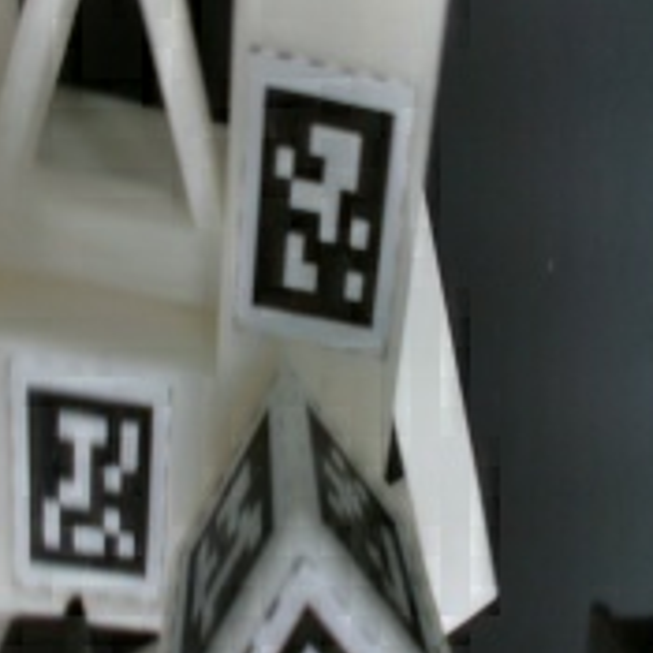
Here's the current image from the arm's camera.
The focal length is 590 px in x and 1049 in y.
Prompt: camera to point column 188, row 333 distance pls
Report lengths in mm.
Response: 105 mm

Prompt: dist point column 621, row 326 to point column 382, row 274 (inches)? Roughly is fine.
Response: 6 in

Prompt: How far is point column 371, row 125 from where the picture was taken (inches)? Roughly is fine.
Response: 4 in

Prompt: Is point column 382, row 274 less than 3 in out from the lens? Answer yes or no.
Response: no

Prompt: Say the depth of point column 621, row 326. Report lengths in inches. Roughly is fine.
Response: 9 in

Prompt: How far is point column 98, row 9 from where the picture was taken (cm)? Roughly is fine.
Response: 17 cm

